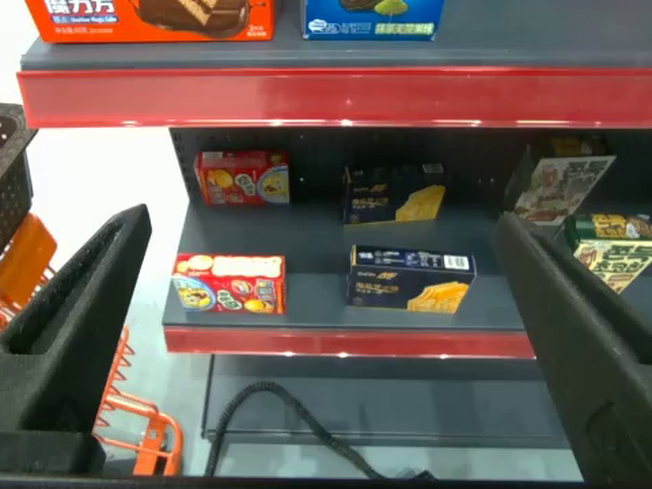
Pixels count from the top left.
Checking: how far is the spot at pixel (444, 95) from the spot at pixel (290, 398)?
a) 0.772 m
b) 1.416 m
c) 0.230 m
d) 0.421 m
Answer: a
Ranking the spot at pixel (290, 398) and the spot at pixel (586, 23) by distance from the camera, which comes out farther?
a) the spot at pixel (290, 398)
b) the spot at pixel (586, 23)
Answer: a
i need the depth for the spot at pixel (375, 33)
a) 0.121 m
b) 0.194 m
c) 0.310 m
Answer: c
